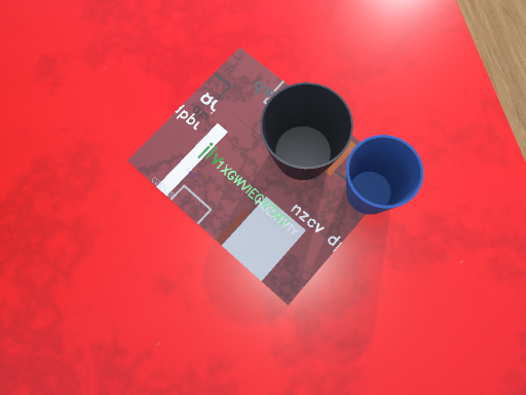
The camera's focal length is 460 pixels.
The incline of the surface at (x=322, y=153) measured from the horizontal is 0 deg.
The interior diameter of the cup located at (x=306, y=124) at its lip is 9 centimeters.
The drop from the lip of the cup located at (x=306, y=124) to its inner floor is 8 centimeters.
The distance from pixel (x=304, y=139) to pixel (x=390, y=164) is 11 centimeters.
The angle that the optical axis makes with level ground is 76 deg.
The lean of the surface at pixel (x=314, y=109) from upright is 9 deg.
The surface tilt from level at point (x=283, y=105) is 81 deg.
